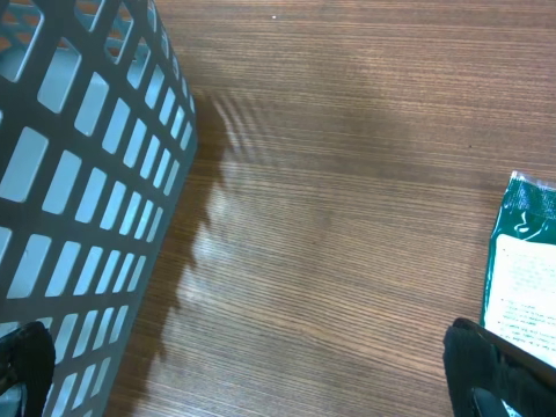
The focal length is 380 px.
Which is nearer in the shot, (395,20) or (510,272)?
(510,272)

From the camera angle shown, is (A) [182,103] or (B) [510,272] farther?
(A) [182,103]

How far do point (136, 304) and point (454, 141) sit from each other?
0.930 feet

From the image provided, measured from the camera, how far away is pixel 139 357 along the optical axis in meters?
0.30

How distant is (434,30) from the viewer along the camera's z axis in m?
0.33

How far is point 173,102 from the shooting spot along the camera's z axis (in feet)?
0.91

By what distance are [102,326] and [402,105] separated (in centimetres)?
28.2

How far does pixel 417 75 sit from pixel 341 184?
113 millimetres

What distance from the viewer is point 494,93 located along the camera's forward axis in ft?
1.01

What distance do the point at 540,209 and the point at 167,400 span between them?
30.9cm

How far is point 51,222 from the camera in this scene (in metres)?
0.17

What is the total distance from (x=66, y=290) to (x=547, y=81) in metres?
0.37

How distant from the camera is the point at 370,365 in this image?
273 millimetres

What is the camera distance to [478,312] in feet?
0.89

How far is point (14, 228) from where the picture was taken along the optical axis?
150 mm

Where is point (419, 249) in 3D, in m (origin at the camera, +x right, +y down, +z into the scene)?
(0.105, 0.031, 0.288)

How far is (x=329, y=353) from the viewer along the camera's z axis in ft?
0.92

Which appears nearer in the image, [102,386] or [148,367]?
[102,386]

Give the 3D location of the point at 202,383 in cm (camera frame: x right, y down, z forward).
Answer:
(-5.9, 13.6, 28.6)

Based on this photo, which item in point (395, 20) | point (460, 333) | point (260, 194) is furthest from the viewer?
point (395, 20)

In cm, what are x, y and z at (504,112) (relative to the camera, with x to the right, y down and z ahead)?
(17.5, -7.4, 30.3)

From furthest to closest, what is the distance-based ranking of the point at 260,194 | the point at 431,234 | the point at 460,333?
1. the point at 260,194
2. the point at 431,234
3. the point at 460,333

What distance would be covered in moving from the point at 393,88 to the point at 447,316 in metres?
0.18
